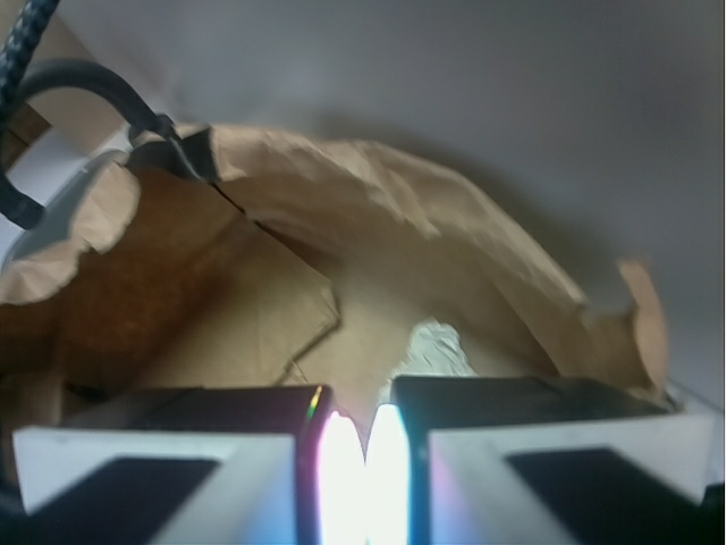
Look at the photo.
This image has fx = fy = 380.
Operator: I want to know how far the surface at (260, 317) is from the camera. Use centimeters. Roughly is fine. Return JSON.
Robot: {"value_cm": 23}
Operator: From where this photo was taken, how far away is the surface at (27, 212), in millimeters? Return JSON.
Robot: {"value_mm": 257}
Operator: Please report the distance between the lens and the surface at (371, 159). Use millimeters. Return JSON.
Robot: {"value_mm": 138}
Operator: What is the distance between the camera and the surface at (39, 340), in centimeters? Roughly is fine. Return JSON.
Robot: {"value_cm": 17}
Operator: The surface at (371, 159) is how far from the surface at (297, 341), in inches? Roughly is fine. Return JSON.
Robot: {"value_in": 5}
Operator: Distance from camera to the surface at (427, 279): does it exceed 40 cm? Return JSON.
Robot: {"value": false}
